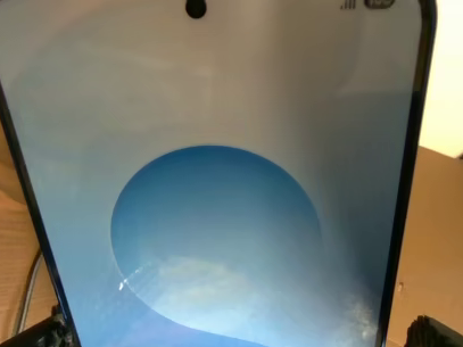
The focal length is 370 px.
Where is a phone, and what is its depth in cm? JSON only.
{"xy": [213, 117], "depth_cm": 6.8}
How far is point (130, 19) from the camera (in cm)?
6.1
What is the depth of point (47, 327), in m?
0.082
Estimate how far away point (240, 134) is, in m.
0.069
